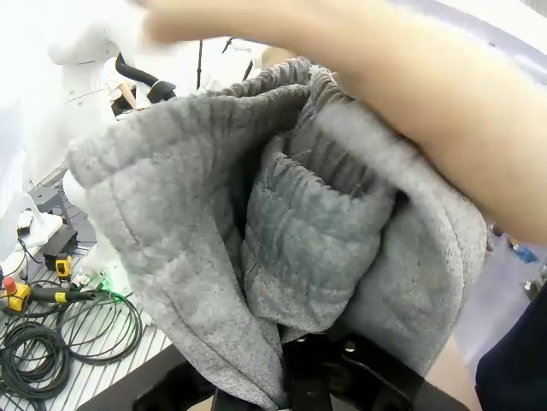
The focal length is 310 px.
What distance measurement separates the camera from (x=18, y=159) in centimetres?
78.9

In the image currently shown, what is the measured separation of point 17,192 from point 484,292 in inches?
111.78

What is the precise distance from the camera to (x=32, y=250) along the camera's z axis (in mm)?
764

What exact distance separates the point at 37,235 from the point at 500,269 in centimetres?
324.0

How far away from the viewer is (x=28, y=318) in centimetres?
58.9

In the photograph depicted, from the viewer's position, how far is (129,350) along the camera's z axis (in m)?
0.62

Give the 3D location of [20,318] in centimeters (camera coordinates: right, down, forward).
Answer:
(-66.0, 27.2, 57.3)

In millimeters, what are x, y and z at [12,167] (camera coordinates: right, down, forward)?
(-824, -146, 715)

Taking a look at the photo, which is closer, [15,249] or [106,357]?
[106,357]

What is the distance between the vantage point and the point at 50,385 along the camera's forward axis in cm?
47.0

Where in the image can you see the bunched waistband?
(299, 223)

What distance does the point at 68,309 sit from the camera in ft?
2.19

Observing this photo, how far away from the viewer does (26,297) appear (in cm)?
62.3

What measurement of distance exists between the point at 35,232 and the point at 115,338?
20.07 inches

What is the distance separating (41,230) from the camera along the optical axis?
82.8cm

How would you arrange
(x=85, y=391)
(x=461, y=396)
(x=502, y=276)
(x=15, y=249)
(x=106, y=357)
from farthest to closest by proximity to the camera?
(x=502, y=276), (x=15, y=249), (x=106, y=357), (x=85, y=391), (x=461, y=396)

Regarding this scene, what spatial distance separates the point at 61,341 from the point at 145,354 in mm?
214

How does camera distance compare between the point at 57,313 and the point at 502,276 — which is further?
the point at 502,276
